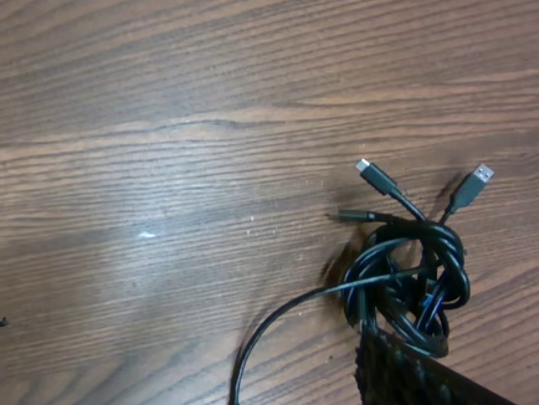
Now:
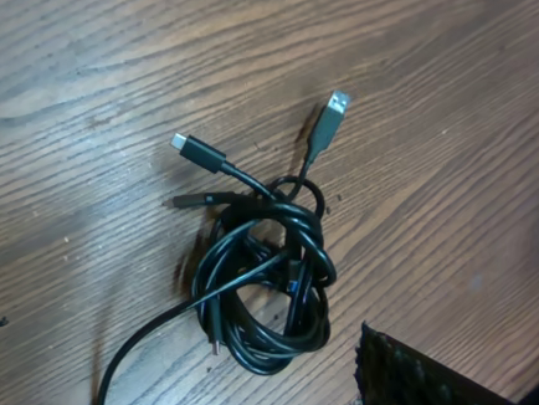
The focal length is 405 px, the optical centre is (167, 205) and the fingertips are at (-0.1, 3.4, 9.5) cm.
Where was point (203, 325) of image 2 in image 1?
[347, 308]
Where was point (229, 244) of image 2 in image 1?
[379, 252]
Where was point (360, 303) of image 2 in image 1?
[468, 349]
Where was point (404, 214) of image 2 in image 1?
[521, 284]
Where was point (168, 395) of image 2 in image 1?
[293, 367]
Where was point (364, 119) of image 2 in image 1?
[498, 195]
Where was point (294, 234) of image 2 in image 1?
[441, 253]
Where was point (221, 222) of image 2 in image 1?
[376, 235]
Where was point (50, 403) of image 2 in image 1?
[206, 338]
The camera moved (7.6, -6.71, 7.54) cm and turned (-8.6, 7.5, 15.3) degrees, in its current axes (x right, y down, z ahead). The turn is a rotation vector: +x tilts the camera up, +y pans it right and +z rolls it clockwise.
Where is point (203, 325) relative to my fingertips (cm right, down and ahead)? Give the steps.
Match in image 1: (347, 308)
Lens distortion: small
Corrected for the turn = (347, 308) rotated by (8.6, -7.5, -15.3) degrees = (296, 202)
Shift in y = 202 - 325 = -123 px
Pixels from centre = 202 - 205 = -3 px
Depth = (focal length * move down - pixels from centre * move ahead) / shift = (405 * (-6.71) - (-3) * 7.54) / (-123) = (-2717.55 - (-22.62)) / (-123) = -2694.93 / (-123) = 21.9 cm
Right of the camera = (x - centre x) * depth / focal length = (203 - 167) * 21.9 / 405 = 1.9 cm
Down from the camera = (y - centre y) * depth / focal length = (325 - 205) * 21.9 / 405 = 6.5 cm
Offset = (right, down, depth) - fingertips = (1.9, 6.5, 21.9) - (-0.1, 3.4, 9.5) = (2.0, 3.1, 12.4) cm
Between the fingers? no
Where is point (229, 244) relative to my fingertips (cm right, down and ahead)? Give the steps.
Match in image 1: (379, 252)
Lens distortion: small
Corrected for the turn = (379, 252) rotated by (8.6, -7.5, -15.3) degrees = (313, 143)
Shift in y = 143 - 244 = -101 px
Pixels from centre = 143 - 205 = -62 px
Depth = (focal length * move down - pixels from centre * move ahead) / shift = (405 * (-6.71) - (-62) * 7.54) / (-101) = (-2717.55 - (-467.48)) / (-101) = -2250.07 / (-101) = 22.3 cm
Right of the camera = (x - centre x) * depth / focal length = (229 - 167) * 22.3 / 405 = 3.4 cm
Down from the camera = (y - centre y) * depth / focal length = (244 - 205) * 22.3 / 405 = 2.1 cm
Offset = (right, down, depth) - fingertips = (3.4, 2.1, 22.3) - (-0.1, 3.4, 9.5) = (3.5, -1.3, 12.8) cm
Between the fingers? no
